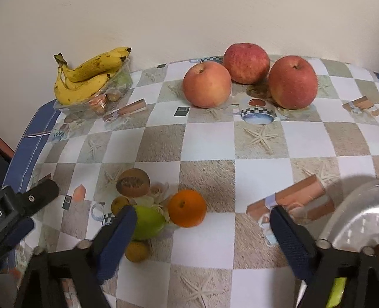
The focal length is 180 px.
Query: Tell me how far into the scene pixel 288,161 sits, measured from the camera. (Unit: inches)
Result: Approximately 7.4 in.
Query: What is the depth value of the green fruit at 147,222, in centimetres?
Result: Estimated at 17.0 cm.
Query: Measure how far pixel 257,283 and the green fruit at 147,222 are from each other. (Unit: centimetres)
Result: That's roughly 12.8 cm.
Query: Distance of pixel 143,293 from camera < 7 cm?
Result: No
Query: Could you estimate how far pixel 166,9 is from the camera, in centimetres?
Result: Estimated at 26.5 cm.
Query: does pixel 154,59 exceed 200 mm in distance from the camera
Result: Yes
